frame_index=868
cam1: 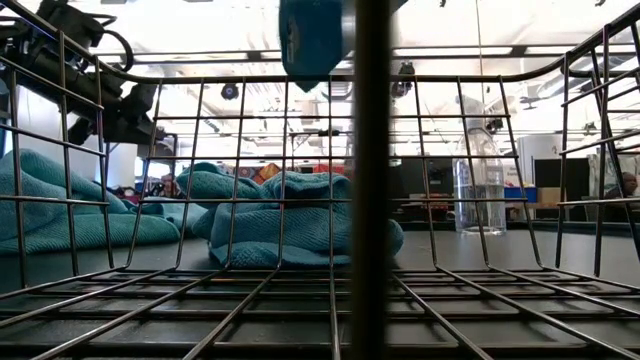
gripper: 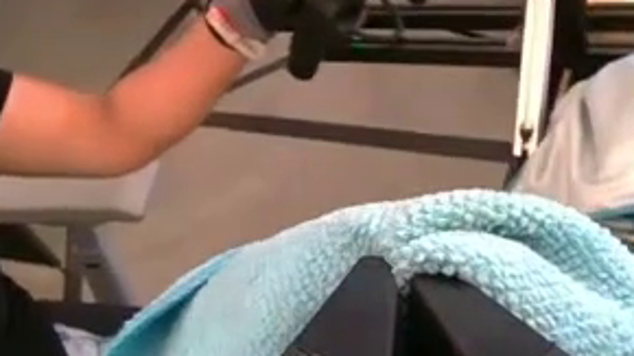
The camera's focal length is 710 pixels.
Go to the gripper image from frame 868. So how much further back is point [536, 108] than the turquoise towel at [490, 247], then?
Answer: 0.46 meters
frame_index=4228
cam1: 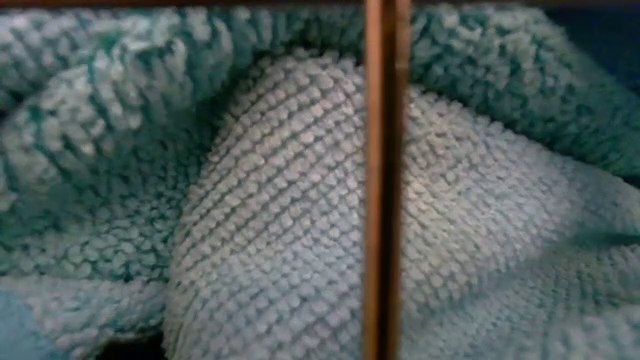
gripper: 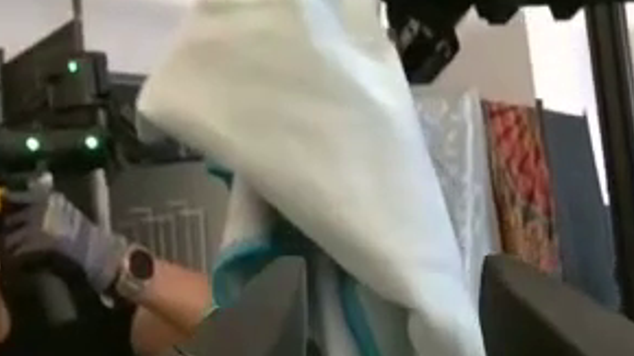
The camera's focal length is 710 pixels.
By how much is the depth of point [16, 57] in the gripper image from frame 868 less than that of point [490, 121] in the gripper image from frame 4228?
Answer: 1.43 meters
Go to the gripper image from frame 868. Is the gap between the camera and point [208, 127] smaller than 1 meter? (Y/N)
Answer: N
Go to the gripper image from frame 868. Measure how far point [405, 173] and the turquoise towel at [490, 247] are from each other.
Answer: 1.67 meters
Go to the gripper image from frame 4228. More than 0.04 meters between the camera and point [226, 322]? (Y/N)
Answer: Y
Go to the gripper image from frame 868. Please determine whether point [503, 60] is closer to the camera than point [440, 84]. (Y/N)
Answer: Y
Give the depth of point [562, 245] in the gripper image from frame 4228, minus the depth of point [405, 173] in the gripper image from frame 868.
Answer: 2.20 meters
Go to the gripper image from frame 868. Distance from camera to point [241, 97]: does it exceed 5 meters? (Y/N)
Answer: N
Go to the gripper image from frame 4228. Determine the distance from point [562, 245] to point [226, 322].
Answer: 4.14 meters
